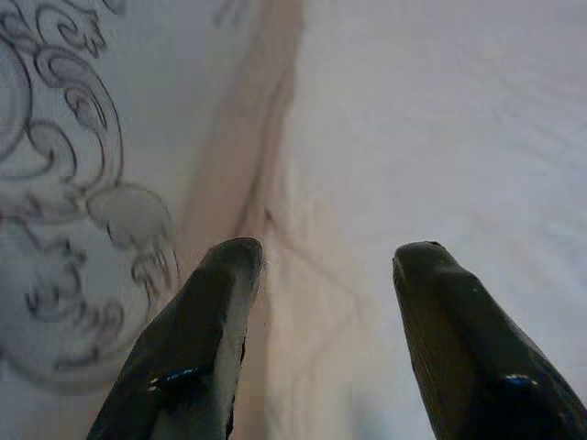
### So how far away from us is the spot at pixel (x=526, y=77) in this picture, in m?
0.391 m

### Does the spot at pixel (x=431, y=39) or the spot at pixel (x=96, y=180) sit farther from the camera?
The spot at pixel (x=431, y=39)

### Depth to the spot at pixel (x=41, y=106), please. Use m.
0.137 m

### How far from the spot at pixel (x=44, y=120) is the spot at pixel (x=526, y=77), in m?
0.438 m

